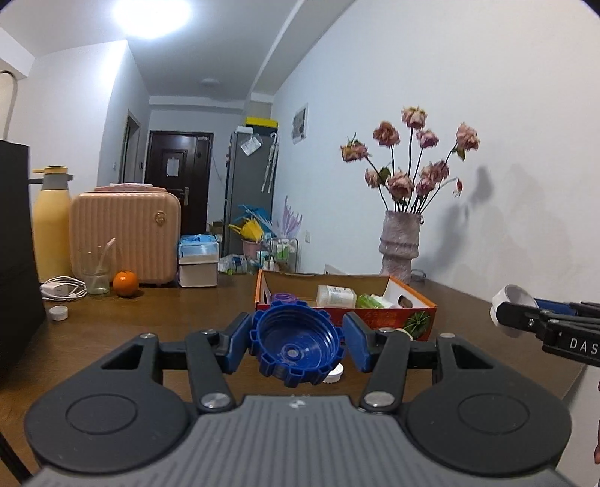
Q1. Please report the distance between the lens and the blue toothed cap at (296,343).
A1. It's 14.2 cm away.

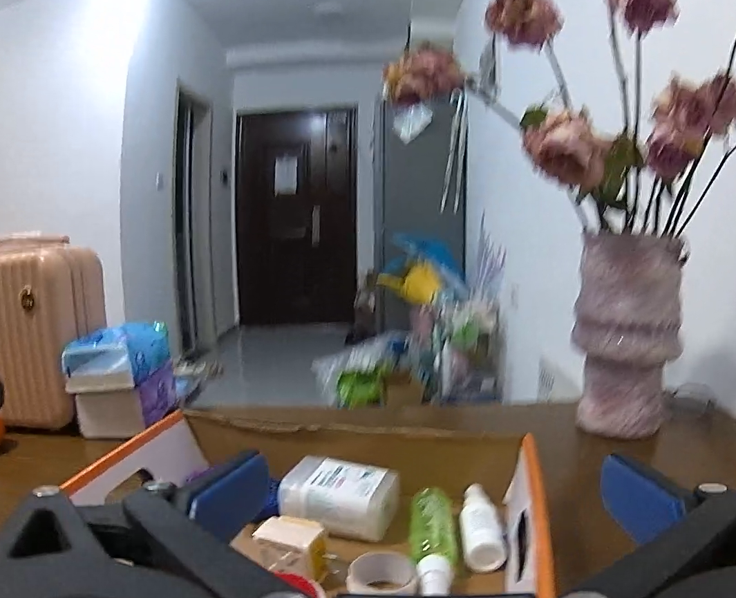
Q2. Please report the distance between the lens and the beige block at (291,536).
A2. It's 31.1 cm away.

